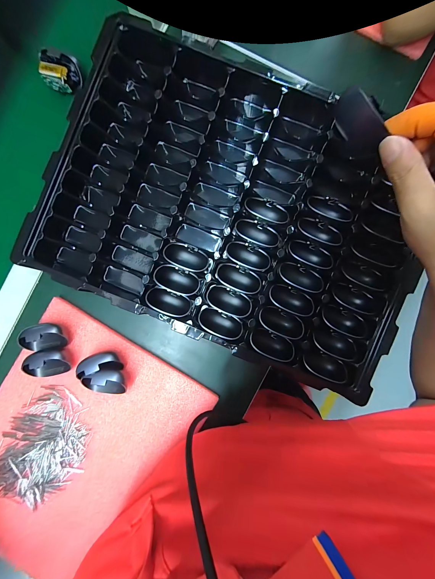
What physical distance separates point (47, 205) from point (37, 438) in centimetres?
31.1

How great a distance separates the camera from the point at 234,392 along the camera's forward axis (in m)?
0.30

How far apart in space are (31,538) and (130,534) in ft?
0.77

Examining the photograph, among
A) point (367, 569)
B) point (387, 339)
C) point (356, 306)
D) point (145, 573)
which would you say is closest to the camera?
point (367, 569)

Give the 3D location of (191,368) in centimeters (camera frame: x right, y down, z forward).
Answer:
(-3.5, 11.1, 30.1)

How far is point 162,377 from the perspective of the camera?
0.973 ft

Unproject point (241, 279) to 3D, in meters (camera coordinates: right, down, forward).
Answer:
(0.032, -0.013, 0.282)

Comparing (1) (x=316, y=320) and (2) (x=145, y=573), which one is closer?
(2) (x=145, y=573)

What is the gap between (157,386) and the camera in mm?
296

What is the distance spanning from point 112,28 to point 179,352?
41.2cm

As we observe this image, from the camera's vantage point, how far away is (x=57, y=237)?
0.29m

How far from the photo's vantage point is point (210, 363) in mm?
300

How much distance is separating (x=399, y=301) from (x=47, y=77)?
540 millimetres

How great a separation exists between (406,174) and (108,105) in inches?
13.80

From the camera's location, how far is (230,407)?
29.9 cm

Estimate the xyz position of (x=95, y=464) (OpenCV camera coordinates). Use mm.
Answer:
(-168, 243, 302)

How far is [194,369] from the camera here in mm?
300

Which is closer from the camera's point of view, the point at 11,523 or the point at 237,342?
the point at 237,342

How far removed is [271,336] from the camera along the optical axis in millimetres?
281

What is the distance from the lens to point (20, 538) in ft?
0.98

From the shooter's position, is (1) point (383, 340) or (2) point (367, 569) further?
(1) point (383, 340)

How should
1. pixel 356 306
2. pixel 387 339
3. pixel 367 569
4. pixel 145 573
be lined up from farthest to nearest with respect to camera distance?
1. pixel 356 306
2. pixel 387 339
3. pixel 145 573
4. pixel 367 569

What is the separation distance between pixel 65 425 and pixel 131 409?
0.09 metres
